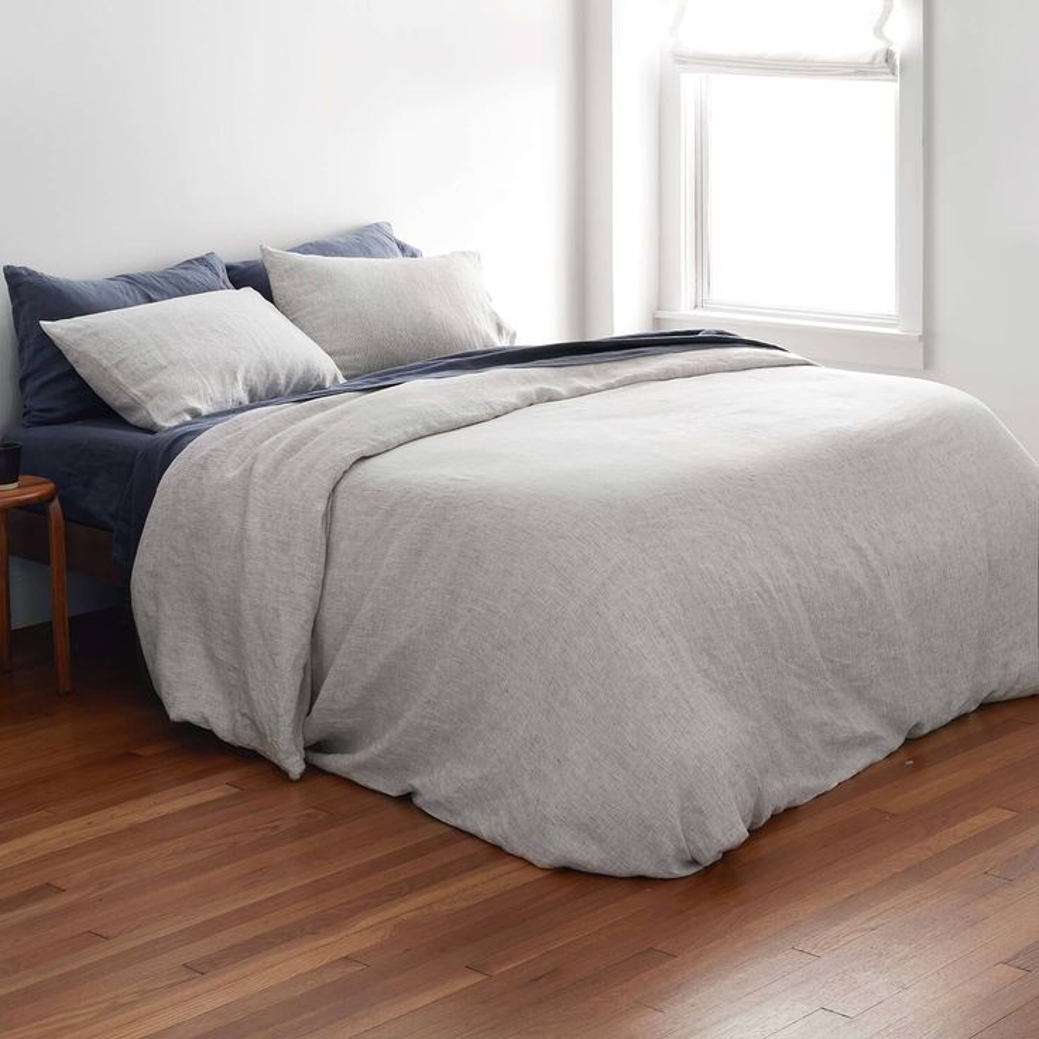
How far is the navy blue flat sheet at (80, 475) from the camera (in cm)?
384.4
